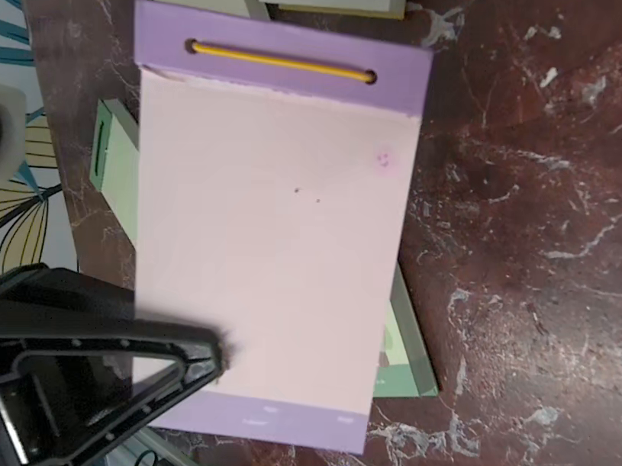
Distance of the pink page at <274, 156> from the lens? 16.9 cm
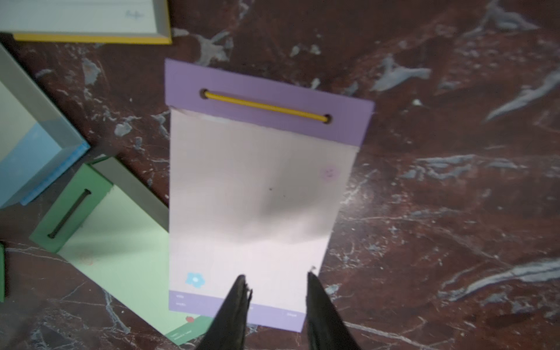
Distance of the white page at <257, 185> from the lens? 10.3 cm
